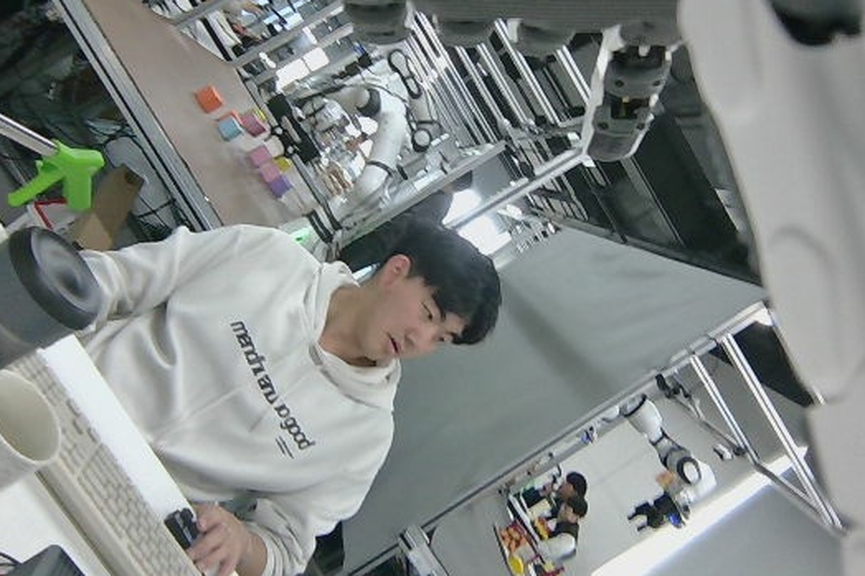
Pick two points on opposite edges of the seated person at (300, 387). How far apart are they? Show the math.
Physical size ≈ 54.0 cm
Endpoints: (283, 232), (317, 538)
Size in the image = √((317 - 283)² + (538 - 232)²) = 308 px
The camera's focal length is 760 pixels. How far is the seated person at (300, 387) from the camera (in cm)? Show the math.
Distance from the camera = focal length · physical size / size in the image = 760 · 54.0 / 308 = 133.2 cm
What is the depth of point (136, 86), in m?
1.956
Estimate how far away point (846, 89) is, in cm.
7.4
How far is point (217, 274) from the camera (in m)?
1.322
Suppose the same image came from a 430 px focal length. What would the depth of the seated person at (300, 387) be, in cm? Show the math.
Distance from the camera = focal length · physical size / size in the image = 430 · 54.0 / 308 = 75.4 cm
